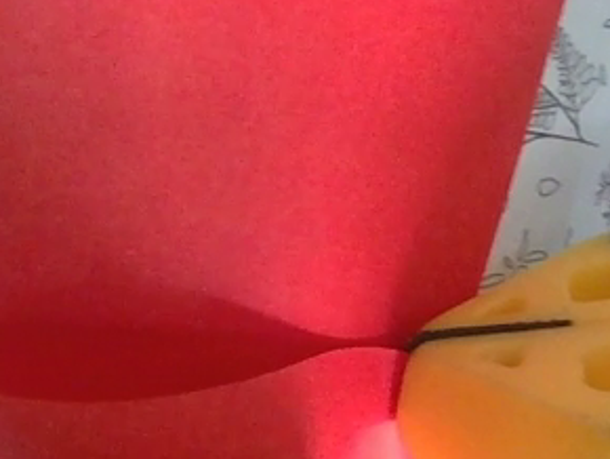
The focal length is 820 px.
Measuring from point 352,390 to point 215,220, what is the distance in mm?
34

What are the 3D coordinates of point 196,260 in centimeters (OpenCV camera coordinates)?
(-1.1, 0.3, 8.5)

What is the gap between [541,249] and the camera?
13.4cm

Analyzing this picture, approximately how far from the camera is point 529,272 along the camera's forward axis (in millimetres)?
118

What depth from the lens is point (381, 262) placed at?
0.342ft

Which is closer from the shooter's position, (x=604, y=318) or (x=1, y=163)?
(x=1, y=163)

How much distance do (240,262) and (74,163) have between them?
0.89 inches

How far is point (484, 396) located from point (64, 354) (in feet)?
0.157

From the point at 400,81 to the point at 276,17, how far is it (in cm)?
2.0

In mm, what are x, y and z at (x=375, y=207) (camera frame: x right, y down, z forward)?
(9, -3, 101)

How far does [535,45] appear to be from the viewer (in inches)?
4.50

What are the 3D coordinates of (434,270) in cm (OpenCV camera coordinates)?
(1.8, 0.6, 11.3)

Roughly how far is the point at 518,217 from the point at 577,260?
0.041 feet

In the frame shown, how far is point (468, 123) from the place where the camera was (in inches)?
4.25

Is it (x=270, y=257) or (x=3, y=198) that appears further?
(x=270, y=257)

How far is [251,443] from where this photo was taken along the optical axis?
9.5cm

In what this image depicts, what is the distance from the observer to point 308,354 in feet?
0.328

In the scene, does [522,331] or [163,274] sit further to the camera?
[522,331]

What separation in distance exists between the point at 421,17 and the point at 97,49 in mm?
41

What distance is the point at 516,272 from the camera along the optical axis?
0.131 meters

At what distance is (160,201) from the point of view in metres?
0.080
